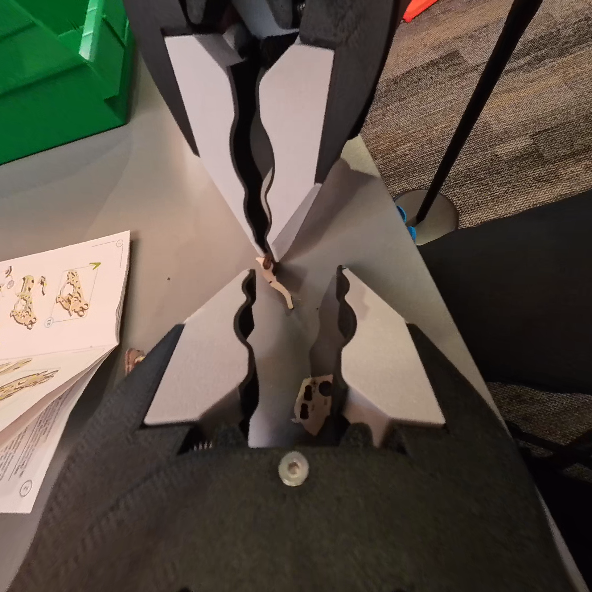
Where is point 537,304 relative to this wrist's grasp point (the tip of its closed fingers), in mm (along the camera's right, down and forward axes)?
(200, 23, 54)

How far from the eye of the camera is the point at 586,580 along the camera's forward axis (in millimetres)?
155

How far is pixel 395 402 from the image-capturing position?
65 mm

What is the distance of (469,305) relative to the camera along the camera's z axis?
8.95 inches

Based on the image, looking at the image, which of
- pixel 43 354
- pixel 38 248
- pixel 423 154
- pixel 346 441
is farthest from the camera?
pixel 423 154

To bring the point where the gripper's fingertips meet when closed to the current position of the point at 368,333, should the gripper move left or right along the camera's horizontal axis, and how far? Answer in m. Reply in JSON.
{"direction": "right", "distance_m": 0.025}

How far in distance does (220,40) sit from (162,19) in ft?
0.062

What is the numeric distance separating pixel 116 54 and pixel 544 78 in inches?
55.00

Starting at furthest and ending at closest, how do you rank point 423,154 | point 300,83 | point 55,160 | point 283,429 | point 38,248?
point 423,154, point 55,160, point 38,248, point 283,429, point 300,83

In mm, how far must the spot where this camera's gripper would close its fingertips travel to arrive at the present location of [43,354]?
196

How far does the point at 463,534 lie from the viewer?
4.1 cm

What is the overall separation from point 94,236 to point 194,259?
10.0cm

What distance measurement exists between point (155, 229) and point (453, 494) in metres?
0.225

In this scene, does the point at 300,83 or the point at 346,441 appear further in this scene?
the point at 300,83

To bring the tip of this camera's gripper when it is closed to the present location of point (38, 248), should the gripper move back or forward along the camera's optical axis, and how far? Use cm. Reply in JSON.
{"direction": "forward", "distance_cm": 6.6}

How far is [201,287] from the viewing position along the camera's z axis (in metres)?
0.175

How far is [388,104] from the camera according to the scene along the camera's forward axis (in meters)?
1.015

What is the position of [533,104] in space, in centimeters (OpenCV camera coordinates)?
(85.0, -68.7, 88.9)

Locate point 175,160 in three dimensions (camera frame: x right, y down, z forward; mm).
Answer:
(-103, -116, 213)

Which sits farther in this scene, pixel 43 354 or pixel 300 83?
pixel 43 354

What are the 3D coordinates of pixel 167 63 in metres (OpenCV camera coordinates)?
(-0.048, -0.087, 0.093)

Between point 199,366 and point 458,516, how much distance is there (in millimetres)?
68

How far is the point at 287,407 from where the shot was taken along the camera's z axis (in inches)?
5.59

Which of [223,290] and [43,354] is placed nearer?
[223,290]

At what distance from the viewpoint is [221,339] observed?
0.085 metres

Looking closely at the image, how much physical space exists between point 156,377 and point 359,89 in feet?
0.349

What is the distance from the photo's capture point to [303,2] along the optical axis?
0.072 meters
